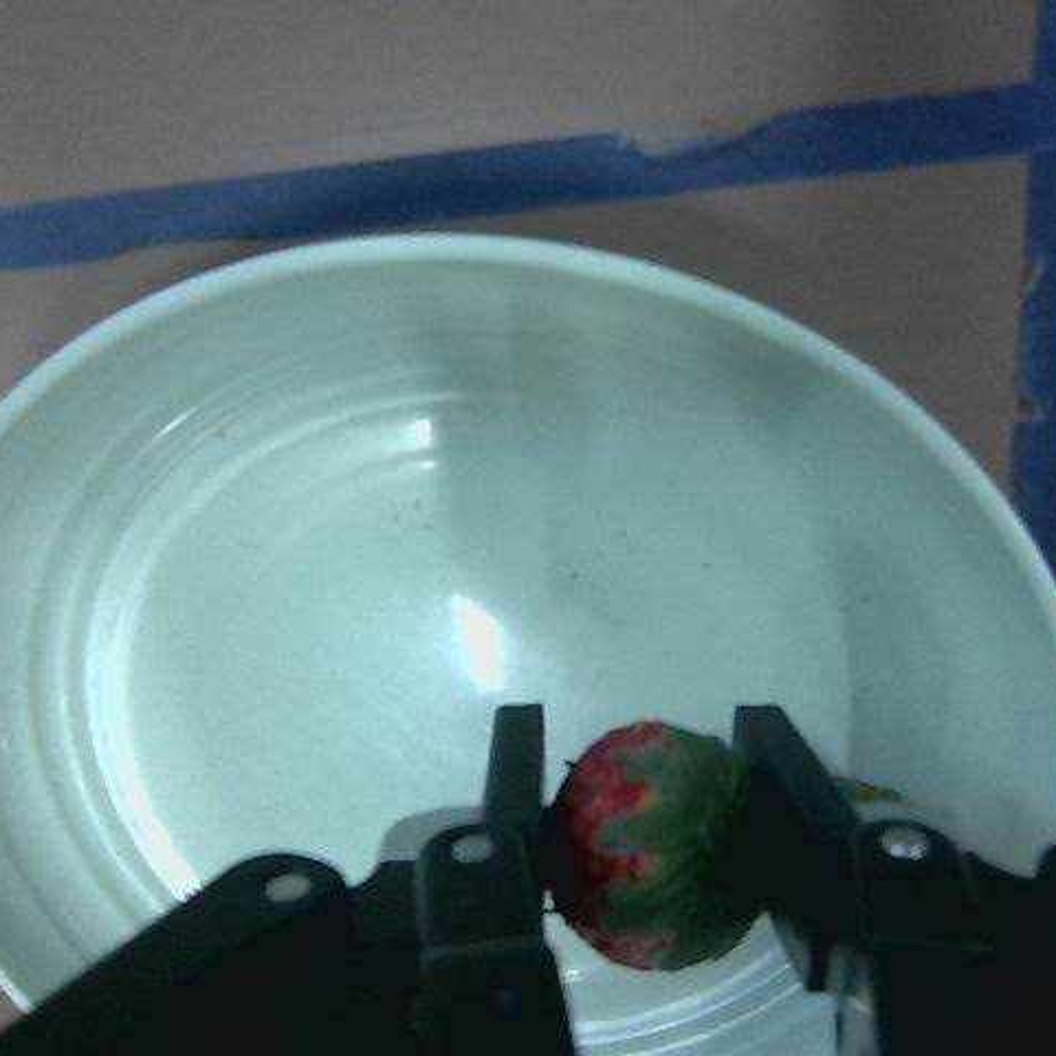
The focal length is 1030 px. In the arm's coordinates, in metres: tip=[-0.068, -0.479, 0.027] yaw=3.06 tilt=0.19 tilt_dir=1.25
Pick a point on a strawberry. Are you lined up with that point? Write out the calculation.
Strawberry: at (647, 815)
Going straight down, the gripper lands at: (648, 773)
Error right in the picture ~ 0.000 m
Error up in the picture ~ 0.015 m, after correcting for the viewing angle (in raw pixels, the point is below the landing spot)
Picture right, in the arm's axes = (cos(yaw), sin(yaw)) = (cos(3.06), sin(3.06)) = (-0.997, 0.082)
Picture up, in the arm's axes = (-sin(yaw), cos(yaw)) = (-0.082, -0.997)
Move = error right * picture right + error up * picture up = 0.000 * (-0.997, 0.082) + 0.015 * (-0.082, -0.997) = (-0.001, -0.015) m
New position = tip + move = (-0.068, -0.479) + (-0.001, -0.015) = (-0.069, -0.494) m
Length of the move = sqrt((-0.001)**2 + (-0.015)**2) = 0.015 m
Lined up (within 0.02 m)? 0.015 < 0.02, so yes
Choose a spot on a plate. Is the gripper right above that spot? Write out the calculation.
Plate: at (348, 496)
Going straight down, the gripper lands at: (648, 773)
Error right in the picture ~ -0.049 m
Error up in the picture ~ 0.037 m
Picture right, in the arm's axes = (cos(yaw), sin(yaw)) = (cos(3.06), sin(3.06)) = (-0.997, 0.082)
Picture up, in the arm's axes = (-sin(yaw), cos(yaw)) = (-0.082, -0.997)
Move = error right * picture right + error up * picture up = -0.049 * (-0.997, 0.082) + 0.037 * (-0.082, -0.997) = (0.046, -0.041) m
New position = tip + move = (-0.068, -0.479) + (0.046, -0.041) = (-0.022, -0.520) m
Length of the move = sqrt(0.046**2 + (-0.041)**2) = 0.062 m
Lined up (within 0.02 m)? 0.062 >= 0.02, so no
